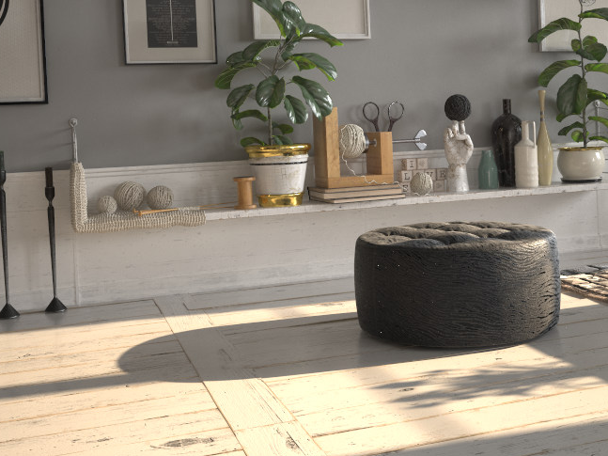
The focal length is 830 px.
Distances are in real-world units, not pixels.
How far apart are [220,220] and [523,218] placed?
1630mm

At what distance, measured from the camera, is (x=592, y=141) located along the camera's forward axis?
14.6 ft

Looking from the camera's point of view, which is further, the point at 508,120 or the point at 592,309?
the point at 508,120

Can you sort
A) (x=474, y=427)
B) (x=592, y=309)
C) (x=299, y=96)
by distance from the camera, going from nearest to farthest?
(x=474, y=427) → (x=592, y=309) → (x=299, y=96)

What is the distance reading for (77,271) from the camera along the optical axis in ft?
12.4

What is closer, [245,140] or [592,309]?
[592,309]

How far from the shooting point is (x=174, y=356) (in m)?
2.85

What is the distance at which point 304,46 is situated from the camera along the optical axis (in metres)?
3.96

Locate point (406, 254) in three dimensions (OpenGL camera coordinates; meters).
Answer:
(0.33, -0.08, -2.71)

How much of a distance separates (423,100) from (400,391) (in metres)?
2.16

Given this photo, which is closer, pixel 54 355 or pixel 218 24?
pixel 54 355

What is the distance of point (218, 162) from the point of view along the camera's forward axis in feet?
12.7

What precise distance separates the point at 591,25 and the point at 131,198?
8.56ft

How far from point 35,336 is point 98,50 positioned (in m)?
1.27

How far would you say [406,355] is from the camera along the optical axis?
8.81 feet

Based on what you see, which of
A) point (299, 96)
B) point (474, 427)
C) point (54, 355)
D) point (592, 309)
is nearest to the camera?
point (474, 427)

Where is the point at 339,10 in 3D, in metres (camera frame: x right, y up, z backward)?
(0.17, 1.06, -3.97)

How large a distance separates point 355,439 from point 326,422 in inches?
5.4

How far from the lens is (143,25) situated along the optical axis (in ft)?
12.2

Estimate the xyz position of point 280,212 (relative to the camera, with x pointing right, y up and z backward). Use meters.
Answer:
(-0.10, 0.07, -3.70)

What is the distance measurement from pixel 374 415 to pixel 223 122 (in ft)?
6.74

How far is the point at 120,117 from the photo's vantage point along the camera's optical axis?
3765 mm

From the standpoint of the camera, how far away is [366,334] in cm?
299
